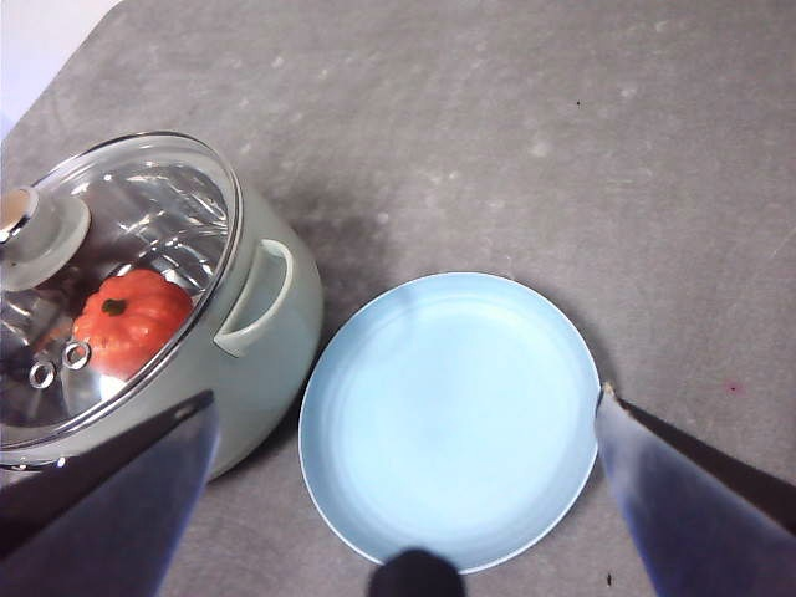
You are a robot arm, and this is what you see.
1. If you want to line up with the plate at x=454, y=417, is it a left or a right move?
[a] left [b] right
[b]
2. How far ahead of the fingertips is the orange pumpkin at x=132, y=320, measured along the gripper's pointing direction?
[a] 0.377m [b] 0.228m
[b]
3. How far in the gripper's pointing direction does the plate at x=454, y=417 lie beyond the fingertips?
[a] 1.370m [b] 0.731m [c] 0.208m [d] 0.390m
[c]
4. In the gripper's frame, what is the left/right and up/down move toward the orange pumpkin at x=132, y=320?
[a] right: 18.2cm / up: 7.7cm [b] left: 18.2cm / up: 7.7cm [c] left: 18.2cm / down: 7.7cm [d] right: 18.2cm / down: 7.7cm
[c]
